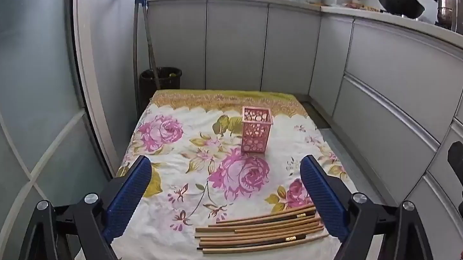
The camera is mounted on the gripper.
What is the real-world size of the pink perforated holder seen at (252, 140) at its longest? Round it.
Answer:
approx. 12 cm
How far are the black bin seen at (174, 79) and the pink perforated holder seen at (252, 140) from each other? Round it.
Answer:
approx. 72 cm
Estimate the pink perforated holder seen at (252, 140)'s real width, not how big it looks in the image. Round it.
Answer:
approx. 7 cm
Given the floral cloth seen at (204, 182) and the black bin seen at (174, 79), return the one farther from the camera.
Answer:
the black bin
